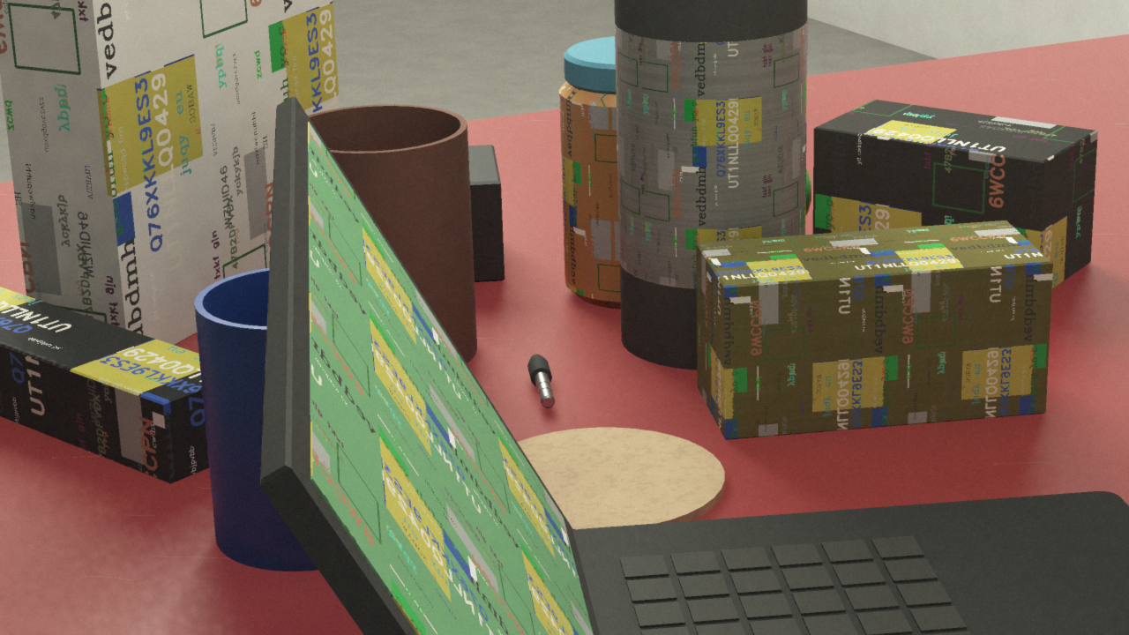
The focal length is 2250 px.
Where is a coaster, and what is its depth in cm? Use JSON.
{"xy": [625, 475], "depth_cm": 92.4}
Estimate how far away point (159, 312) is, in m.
1.078
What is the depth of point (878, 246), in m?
0.984
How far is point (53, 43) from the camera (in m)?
1.020
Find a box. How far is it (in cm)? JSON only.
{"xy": [871, 328], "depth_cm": 95.7}
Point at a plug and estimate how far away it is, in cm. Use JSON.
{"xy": [542, 379], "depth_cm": 101.6}
